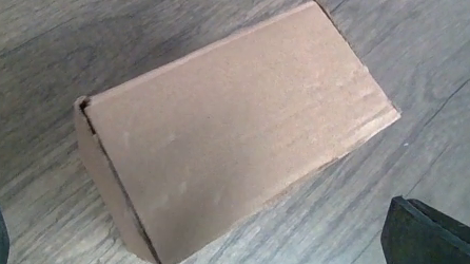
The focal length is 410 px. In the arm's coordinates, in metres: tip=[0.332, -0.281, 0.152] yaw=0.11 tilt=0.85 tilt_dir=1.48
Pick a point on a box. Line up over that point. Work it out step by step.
Box: pixel (190, 146)
Spot straight below the gripper: (168, 231)
Error right in the image: about 0.007 m
Error up in the image: about 0.027 m
Image right, in the arm's axes = (cos(yaw), sin(yaw)) = (cos(0.11), sin(0.11)) = (0.994, 0.110)
Image up, in the arm's axes = (-sin(yaw), cos(yaw)) = (-0.110, 0.994)
Move = error right * image right + error up * image up = 0.007 * (0.994, 0.110) + 0.027 * (-0.110, 0.994) = (0.004, 0.028) m
Goal = tip + move = (0.332, -0.281) + (0.004, 0.028) = (0.336, -0.253) m
Distance to move = sqrt(0.004^2 + 0.028^2) = 0.028 m
Lined up to begin with (within 0.02 m)? 0.028 >= 0.02, so no
